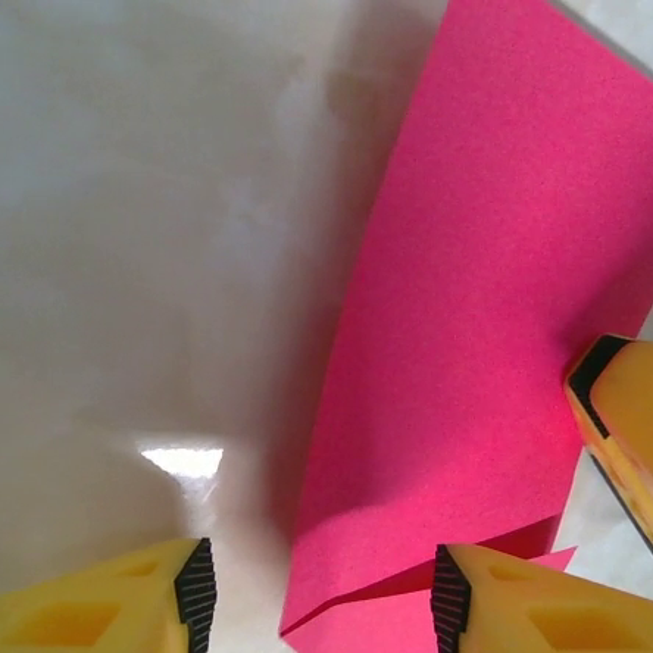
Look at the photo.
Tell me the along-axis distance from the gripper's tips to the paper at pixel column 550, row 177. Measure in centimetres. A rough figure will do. Roughly 4 cm ahead of the tips.
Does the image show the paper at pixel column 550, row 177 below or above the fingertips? The paper at pixel column 550, row 177 appears above the fingertips in the image.
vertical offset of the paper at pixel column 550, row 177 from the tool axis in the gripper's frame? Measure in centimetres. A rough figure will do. Move the gripper 6 cm up.
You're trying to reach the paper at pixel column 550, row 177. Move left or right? For the paper at pixel column 550, row 177, it's right.
